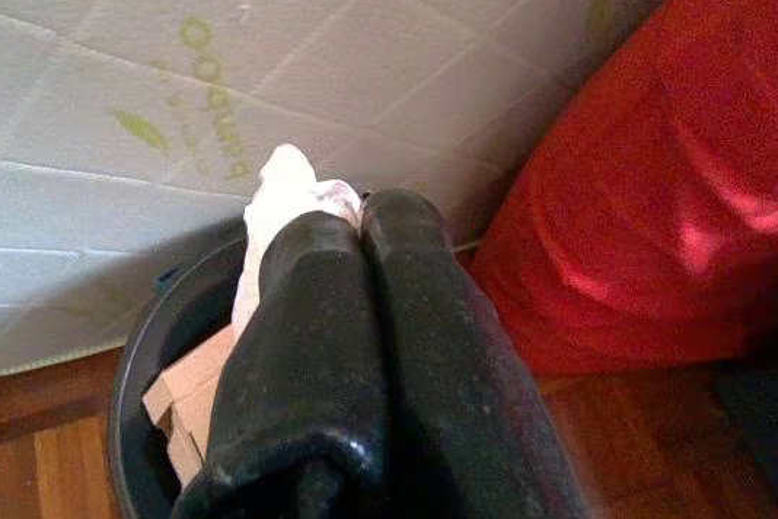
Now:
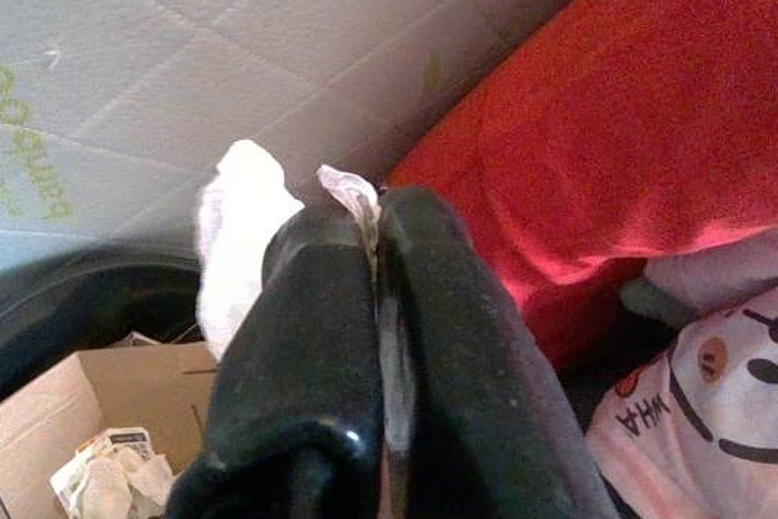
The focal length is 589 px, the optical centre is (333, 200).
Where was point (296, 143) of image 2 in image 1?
[454, 99]
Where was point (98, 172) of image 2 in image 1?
[273, 131]
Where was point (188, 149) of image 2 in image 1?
[352, 105]
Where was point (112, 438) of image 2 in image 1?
hidden
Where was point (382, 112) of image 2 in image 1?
[541, 61]
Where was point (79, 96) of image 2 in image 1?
[262, 51]
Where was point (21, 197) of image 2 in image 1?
[208, 156]
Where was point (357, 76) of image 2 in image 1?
[517, 20]
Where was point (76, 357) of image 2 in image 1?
hidden
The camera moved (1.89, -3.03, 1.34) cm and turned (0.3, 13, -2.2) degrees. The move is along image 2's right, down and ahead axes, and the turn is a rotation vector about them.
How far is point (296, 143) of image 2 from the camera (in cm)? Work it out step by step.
Match in image 1: (454, 99)
Lens distortion: small
With the camera's turn undone = (454, 99) rotated by (-0.3, -13, 2.2) degrees = (322, 106)
Parallax in y = 106 − 143 = -37 px
Pixels from centre = 106 − 200 = -94 px
Depth = (focal length × move down − pixels from centre × move ahead) ÷ parallax = (589 × (-3.03) − (-94) × 1.34) ÷ (-37) = (-1784.67 − (-125.96)) ÷ (-37) = -1658.71 ÷ (-37) = 44.8 cm
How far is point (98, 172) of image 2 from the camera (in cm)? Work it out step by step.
Match in image 1: (273, 131)
Lens distortion: small
With the camera's turn undone = (273, 131) rotated by (-0.3, -13, 2.2) degrees = (135, 126)
Parallax in y = 126 − 172 = -46 px
Pixels from centre = 126 − 200 = -74 px
Depth = (focal length × move down − pixels from centre × move ahead) ÷ parallax = (589 × (-3.03) − (-74) × 1.34) ÷ (-46) = (-1784.67 − (-99.16)) ÷ (-46) = -1685.51 ÷ (-46) = 36.6 cm
